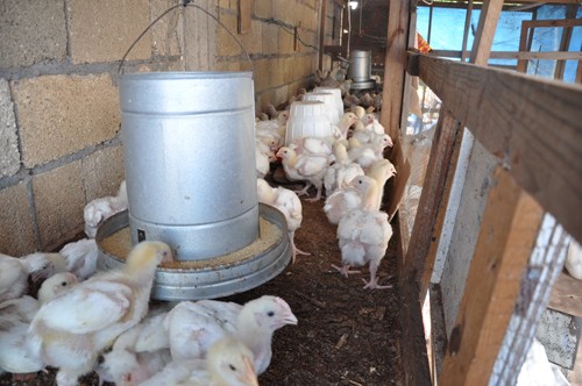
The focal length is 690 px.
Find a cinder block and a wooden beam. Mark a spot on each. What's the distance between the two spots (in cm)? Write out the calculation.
Cinder block: pixel (64, 114), depth ≈ 187.5 cm
Wooden beam: pixel (431, 204), depth ≈ 163.0 cm
Difference in the image plane ≈ 97.0 cm
Depth difference = 187.5 - 163.0 = 24.5 cm
Straight-line distance = √(difference in the image plane² + depth difference²) = √(97.0² + 24.5²) = 100.0 cm
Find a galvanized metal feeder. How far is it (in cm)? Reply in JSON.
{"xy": [193, 184], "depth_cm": 147.8}
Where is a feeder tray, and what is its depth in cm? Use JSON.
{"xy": [205, 270], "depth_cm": 146.5}
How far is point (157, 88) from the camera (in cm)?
141.5
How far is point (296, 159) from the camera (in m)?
2.674
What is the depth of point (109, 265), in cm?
155.0
